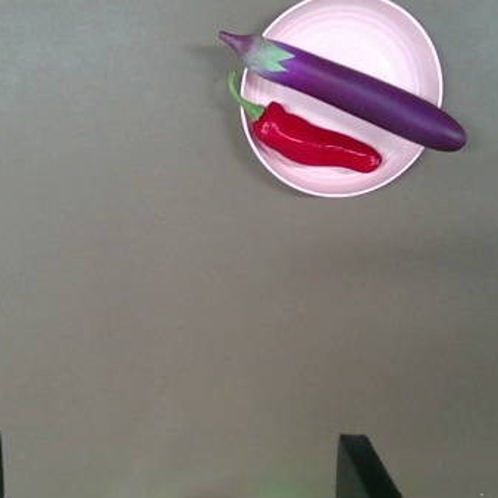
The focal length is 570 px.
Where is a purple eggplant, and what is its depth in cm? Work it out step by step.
Pixel: (369, 99)
Opposite edges: (219, 34), (466, 140)
Size in the image = sqrt((466 - 219)**2 + (140 - 34)**2) = 269 px
Real size ~ 25.3 cm
Distance = focal length * real size / size in the image = 570 * 25.3 / 269 = 53.6 cm
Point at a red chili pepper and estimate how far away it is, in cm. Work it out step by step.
Pixel: (294, 137)
Opposite edges: (238, 103), (366, 172)
Size in the image = sqrt((366 - 238)**2 + (172 - 103)**2) = 145 px
Real size ~ 14.9 cm
Distance = focal length * real size / size in the image = 570 * 14.9 / 145 = 58.6 cm
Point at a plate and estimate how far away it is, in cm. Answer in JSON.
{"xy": [359, 30], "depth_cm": 55.6}
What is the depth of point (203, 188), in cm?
62.3
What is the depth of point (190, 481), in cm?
73.0
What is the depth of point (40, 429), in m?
0.724
